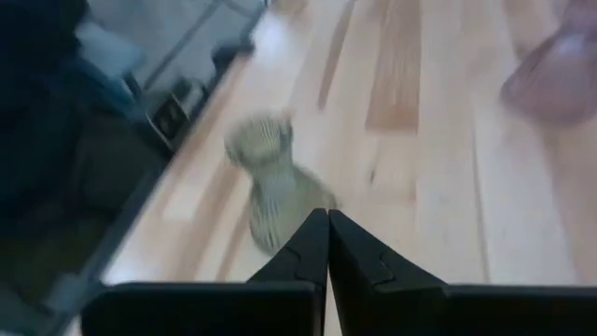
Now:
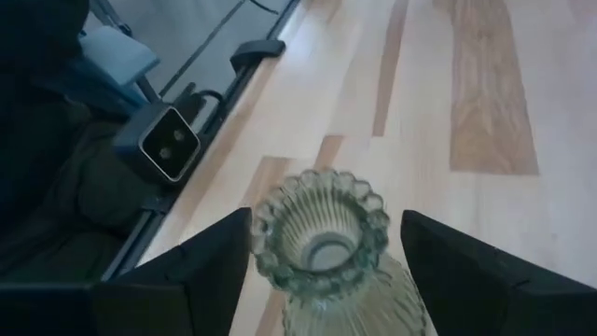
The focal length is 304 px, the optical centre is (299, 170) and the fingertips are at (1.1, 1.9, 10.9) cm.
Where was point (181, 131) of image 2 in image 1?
[176, 112]
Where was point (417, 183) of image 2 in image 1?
[342, 142]
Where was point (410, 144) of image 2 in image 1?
[341, 115]
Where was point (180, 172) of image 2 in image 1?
[173, 143]
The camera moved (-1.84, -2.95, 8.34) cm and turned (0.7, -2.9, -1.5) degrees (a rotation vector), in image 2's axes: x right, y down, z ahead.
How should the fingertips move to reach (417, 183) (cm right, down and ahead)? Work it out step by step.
In image 1: (342, 142)
Lens distortion: small
Corrected for the turn = (342, 142) rotated by (-0.7, 2.9, 1.5) degrees = (358, 147)
Shift in x = 358 - 417 = -59 px
Pixels from centre = 358 - 299 = 59 px
Depth = (focal length × move right - pixels from centre × move ahead) / shift = (304 × (-1.84) - 59 × 8.34) / (-59) = (-559.36 - 492.06) / (-59) = -1051.42 / (-59) = 17.8 cm
Right of the camera = (x - centre x) × depth / focal length = (417 - 299) × 17.8 / 304 = 6.9 cm
Down from the camera = (y - centre y) × depth / focal length = (183 - 170) × 17.8 / 304 = 0.8 cm
From the fingertips = (right, down, depth) - fingertips = (6.9, 0.8, 17.8) - (1.1, 1.9, 10.9) = (5.8, -1.1, 6.9) cm
Between the fingers? no
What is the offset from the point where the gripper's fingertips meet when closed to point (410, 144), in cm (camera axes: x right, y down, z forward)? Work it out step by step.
In image 1: (341, 115)
Lens distortion: small
Corrected for the turn = (341, 115) rotated by (-0.7, 2.9, 1.5) degrees = (358, 120)
Shift in x = 358 - 410 = -52 px
Pixels from centre = 358 - 299 = 59 px
Depth = (focal length × move right - pixels from centre × move ahead) / shift = (304 × (-1.84) - 59 × 8.34) / (-52) = (-559.36 - 492.06) / (-52) = -1051.42 / (-52) = 20.2 cm
Right of the camera = (x - centre x) × depth / focal length = (410 - 299) × 20.2 / 304 = 7.4 cm
Down from the camera = (y - centre y) × depth / focal length = (144 - 170) × 20.2 / 304 = -1.7 cm
From the fingertips = (right, down, depth) - fingertips = (7.4, -1.7, 20.2) - (1.1, 1.9, 10.9) = (6.3, -3.6, 9.3) cm
Between the fingers? no
